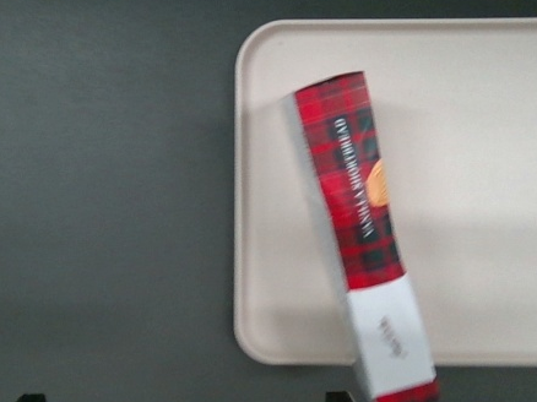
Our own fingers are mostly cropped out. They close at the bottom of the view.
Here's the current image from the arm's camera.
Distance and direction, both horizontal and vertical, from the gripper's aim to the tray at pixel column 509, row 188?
23.8 cm right, then 6.0 cm up
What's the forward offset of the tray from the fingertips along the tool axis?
21.2 cm
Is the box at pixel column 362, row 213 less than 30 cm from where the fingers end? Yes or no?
yes
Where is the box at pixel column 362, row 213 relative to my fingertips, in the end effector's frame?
10.5 cm right, then 4.7 cm up, then 14.8 cm forward
